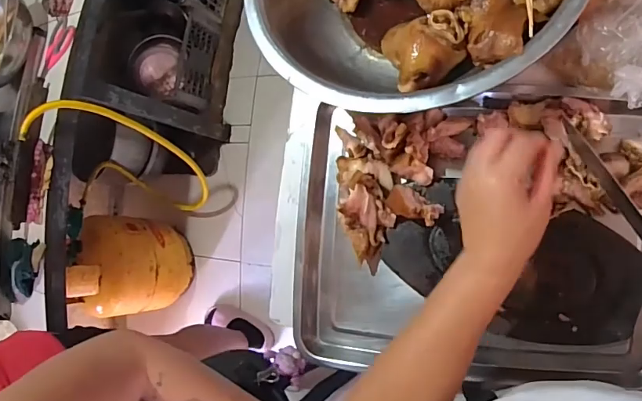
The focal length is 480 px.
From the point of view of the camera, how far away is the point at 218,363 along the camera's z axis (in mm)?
608

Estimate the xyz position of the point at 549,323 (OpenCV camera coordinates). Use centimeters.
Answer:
(23.4, 13.4, 45.3)

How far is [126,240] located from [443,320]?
116.8 centimetres

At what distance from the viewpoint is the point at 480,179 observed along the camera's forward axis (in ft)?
1.16

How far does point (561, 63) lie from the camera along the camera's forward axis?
1.474 ft

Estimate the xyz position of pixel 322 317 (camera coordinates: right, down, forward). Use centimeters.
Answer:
(-0.2, 14.3, 58.3)

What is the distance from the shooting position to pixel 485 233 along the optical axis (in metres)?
0.35

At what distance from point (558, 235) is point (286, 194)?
13.18 inches

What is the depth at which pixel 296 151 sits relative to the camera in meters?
0.62

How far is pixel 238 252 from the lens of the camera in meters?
1.56

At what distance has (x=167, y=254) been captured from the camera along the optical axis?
4.795 feet

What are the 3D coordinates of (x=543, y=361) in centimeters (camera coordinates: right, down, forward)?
(23.9, 18.5, 47.3)

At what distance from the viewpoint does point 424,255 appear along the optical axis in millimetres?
521

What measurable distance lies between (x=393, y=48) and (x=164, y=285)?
1180 millimetres

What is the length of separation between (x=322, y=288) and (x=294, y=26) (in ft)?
1.06

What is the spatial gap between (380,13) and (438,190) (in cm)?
24.3

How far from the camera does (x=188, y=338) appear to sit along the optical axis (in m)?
1.54
